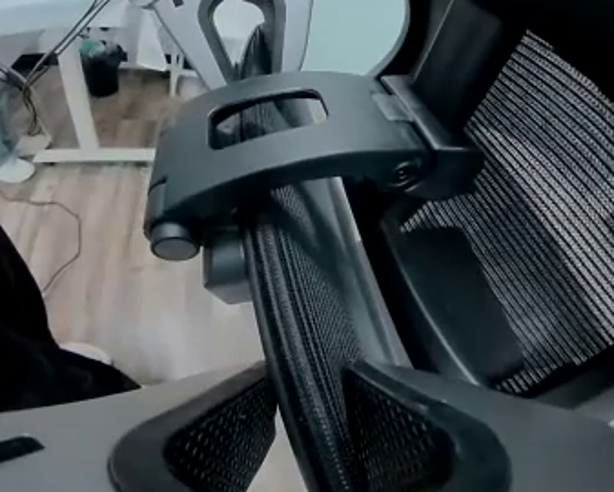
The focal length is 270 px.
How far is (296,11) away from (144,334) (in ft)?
2.896

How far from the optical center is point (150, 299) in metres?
0.806

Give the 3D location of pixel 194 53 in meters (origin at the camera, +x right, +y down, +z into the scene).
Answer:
(-0.075, -0.124, 0.148)

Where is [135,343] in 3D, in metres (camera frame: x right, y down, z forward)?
(-0.506, 0.297, 0.730)

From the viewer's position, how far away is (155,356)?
0.734 m

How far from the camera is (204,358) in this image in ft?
2.556

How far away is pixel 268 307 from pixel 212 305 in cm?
83.4

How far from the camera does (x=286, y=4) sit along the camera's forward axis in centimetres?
13.8

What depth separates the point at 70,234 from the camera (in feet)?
2.645

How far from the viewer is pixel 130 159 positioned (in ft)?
3.301

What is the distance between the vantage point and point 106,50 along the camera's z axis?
1.011m

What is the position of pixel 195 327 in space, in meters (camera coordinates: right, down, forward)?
(-0.343, 0.255, 0.814)

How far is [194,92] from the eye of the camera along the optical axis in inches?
54.88

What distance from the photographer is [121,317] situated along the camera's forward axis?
0.748m
